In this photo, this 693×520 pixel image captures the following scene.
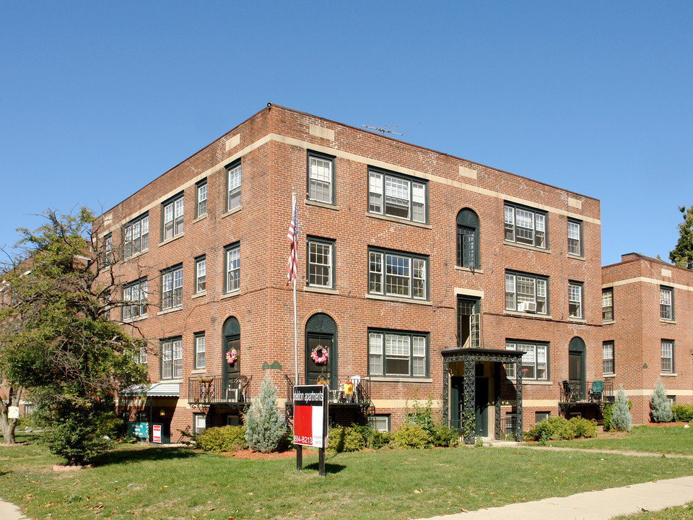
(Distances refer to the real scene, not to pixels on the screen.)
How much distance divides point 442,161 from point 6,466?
59.9 feet

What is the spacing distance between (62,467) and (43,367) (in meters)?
2.67

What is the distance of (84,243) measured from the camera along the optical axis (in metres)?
19.4

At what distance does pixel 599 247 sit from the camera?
33299 mm

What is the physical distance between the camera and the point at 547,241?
31.1 meters

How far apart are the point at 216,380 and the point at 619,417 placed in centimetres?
1761

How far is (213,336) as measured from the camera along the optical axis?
25434 mm

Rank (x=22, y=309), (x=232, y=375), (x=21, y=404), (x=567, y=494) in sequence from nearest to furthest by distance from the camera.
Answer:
(x=567, y=494) < (x=22, y=309) < (x=232, y=375) < (x=21, y=404)

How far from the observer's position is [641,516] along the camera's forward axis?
11.6 metres

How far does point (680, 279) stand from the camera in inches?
1511

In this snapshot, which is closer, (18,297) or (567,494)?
(567,494)

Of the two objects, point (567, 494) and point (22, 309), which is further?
point (22, 309)

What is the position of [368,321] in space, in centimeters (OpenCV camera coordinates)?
(76, 214, 2448)

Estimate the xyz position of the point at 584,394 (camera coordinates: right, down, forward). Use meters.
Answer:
(10.50, 5.94, 31.33)

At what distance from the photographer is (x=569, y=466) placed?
56.3 feet

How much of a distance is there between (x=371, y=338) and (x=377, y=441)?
3900 mm

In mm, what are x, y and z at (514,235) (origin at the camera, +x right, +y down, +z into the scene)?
(7064, -1050, 29823)

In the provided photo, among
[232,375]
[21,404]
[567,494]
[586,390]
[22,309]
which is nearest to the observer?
[567,494]

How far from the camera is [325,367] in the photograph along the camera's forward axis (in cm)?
2329

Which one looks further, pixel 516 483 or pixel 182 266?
pixel 182 266

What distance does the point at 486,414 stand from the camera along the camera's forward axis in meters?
27.8

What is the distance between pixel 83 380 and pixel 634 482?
12.9 meters

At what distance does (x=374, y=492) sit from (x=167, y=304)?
58.8 ft
